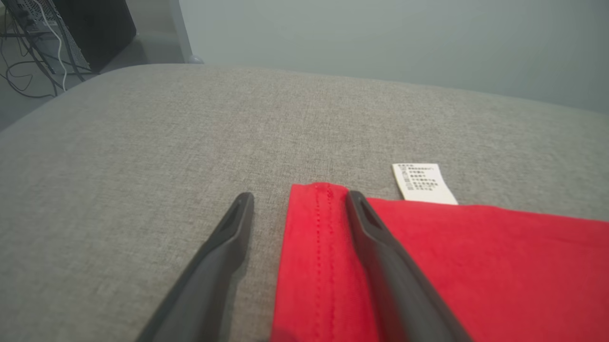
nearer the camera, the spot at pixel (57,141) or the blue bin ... Blue bin not visible
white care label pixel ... (423,183)
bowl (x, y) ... No bowl visible
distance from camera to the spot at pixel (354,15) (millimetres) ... 413
